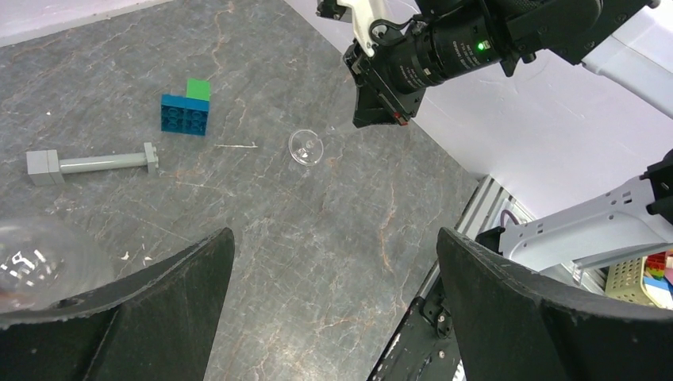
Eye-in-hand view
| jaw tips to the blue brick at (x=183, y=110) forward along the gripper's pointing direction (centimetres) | 32.4 |
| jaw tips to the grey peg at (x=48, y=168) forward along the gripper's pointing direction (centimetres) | 20.3 |
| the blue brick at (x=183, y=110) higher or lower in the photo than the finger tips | higher |
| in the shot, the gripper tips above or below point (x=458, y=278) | above |
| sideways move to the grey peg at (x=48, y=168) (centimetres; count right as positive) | -35.1 |
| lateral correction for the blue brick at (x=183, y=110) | left |
